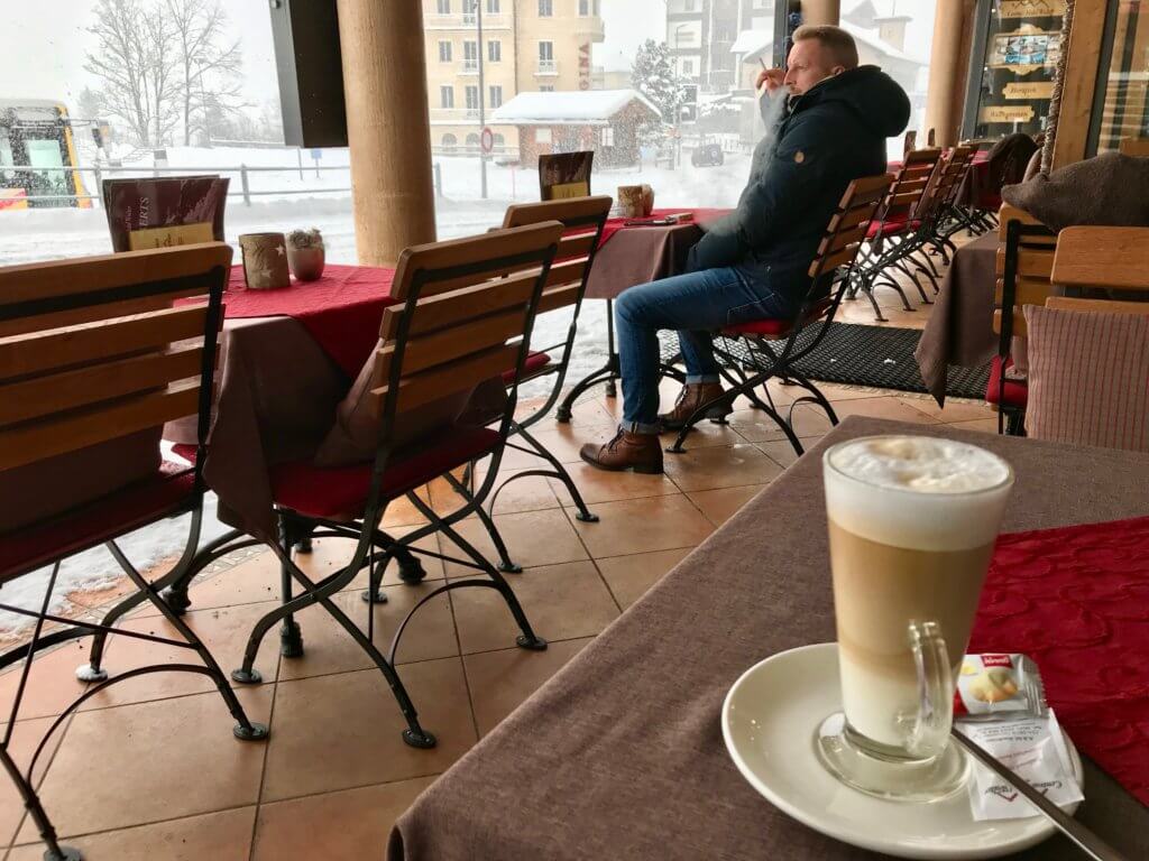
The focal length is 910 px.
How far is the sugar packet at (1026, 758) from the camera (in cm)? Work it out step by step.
Opposite edges: (968, 789), (1076, 772)
Physical size ≈ 5.1 cm
Size in pixels = √((1076 - 968)² + (789 - 772)²) = 109 px
Distance from the camera = focal length × physical size / size in pixels = 910 × 5.1 / 109 = 42.6 cm
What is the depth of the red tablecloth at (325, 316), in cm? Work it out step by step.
Opposite edges: (225, 304), (389, 304)
Physical size ≈ 33.2 cm
Size in pixels = 389 - 225 = 164 px
Distance from the camera = focal length × physical size / size in pixels = 910 × 33.2 / 164 = 184.2 cm
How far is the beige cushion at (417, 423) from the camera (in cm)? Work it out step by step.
Opposite edges: (315, 456), (506, 394)
Physical size ≈ 38.8 cm
Size in pixels = √((506 - 315)² + (456 - 394)²) = 201 px
Distance from the camera = focal length × physical size / size in pixels = 910 × 38.8 / 201 = 175.7 cm
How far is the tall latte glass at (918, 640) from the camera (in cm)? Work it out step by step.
Opposite edges: (918, 435), (911, 798)
Physical size ≈ 16.8 cm
Size in pixels = √((918 - 911)² + (798 - 435)²) = 363 px
Distance from the camera = focal length × physical size / size in pixels = 910 × 16.8 / 363 = 42.1 cm
